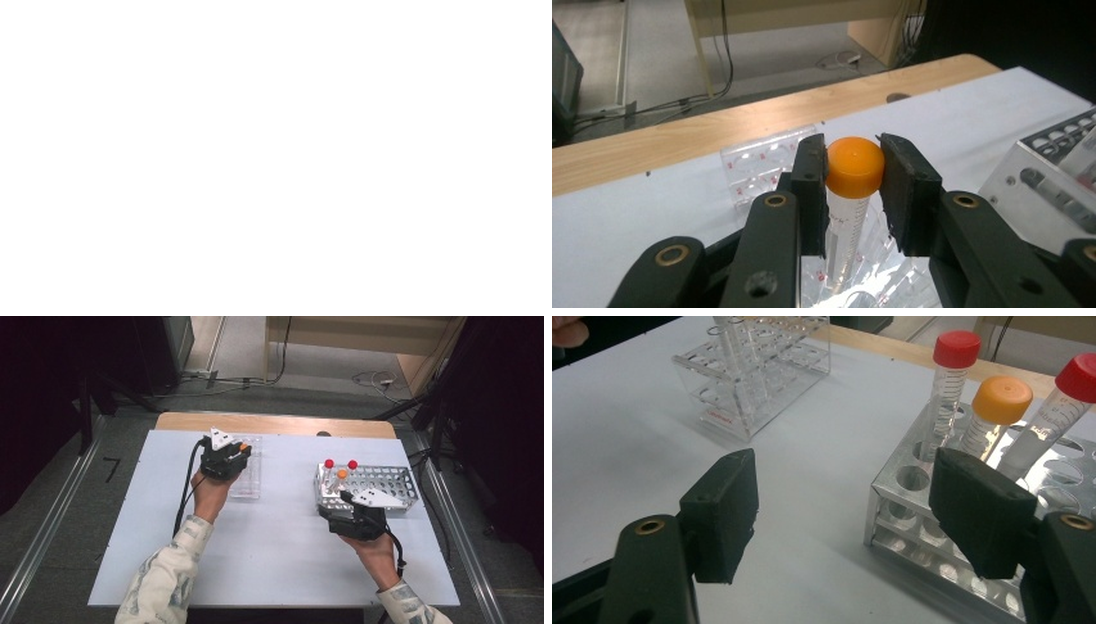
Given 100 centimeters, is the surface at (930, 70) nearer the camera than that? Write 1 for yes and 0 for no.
1
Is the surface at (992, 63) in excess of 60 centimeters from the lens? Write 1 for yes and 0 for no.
1
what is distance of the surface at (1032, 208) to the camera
Around 24.0 centimeters.
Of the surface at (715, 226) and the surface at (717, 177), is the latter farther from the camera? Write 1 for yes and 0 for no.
1
